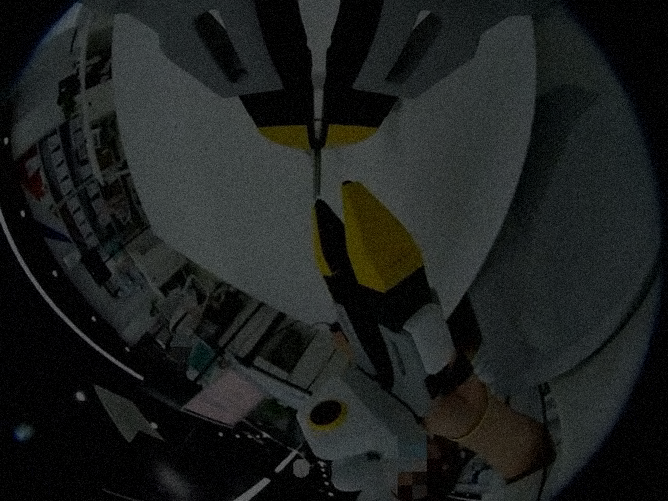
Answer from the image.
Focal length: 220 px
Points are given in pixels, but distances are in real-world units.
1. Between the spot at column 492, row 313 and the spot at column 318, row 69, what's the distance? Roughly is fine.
356 mm
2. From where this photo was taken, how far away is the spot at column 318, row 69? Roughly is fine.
183 mm
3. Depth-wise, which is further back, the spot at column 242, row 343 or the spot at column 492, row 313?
The spot at column 242, row 343
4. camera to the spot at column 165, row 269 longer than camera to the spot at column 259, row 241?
Yep
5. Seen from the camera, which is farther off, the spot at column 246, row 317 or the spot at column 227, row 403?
The spot at column 246, row 317
